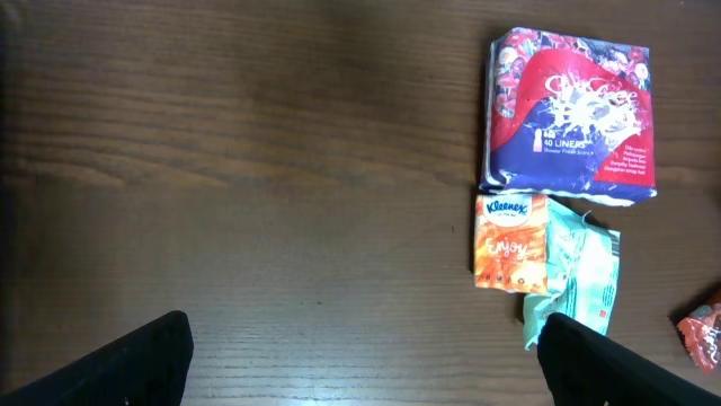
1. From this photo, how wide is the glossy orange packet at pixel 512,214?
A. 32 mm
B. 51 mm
B
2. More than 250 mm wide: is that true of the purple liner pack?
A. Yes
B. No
B
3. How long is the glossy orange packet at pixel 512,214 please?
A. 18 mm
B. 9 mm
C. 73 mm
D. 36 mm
C
